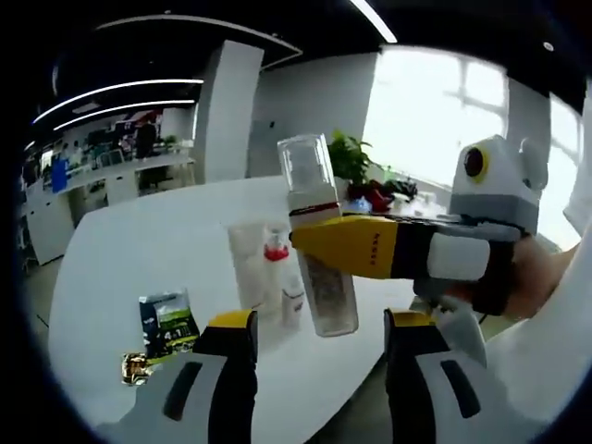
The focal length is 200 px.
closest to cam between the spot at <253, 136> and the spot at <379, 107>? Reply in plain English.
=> In the depth comparison of the spot at <253, 136> and the spot at <379, 107>, the closer one is the spot at <379, 107>.
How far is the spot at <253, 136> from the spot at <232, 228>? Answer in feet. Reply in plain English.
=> The real-world distance between the spot at <253, 136> and the spot at <232, 228> is approximately 11.8 ft.
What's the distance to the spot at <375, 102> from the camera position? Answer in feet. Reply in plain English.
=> The spot at <375, 102> lies at roughly 6.5 ft from the camera.
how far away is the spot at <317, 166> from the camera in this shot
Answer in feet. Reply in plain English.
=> Measured from the camera, the spot at <317, 166> is 0.3 ft away.
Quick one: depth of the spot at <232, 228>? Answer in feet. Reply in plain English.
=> Along the camera's viewing axis, the spot at <232, 228> is 0.8 ft out.
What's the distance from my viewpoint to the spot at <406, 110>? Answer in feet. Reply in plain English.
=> The spot at <406, 110> lies at roughly 5.8 ft from the camera.
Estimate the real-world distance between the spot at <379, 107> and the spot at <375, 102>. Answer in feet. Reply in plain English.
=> The spot at <379, 107> and the spot at <375, 102> sit about 0.3 ft from each other.
